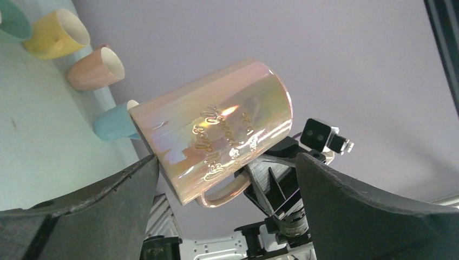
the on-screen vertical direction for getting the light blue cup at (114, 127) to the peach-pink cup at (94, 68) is up
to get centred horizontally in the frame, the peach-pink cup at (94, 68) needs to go right.
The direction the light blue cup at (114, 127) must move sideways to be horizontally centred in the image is right.
